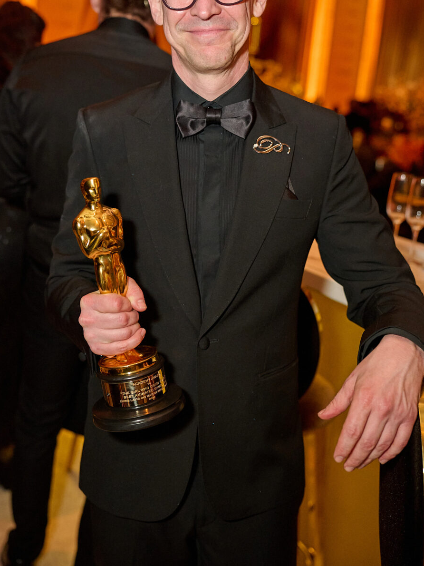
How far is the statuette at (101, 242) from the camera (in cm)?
99.6
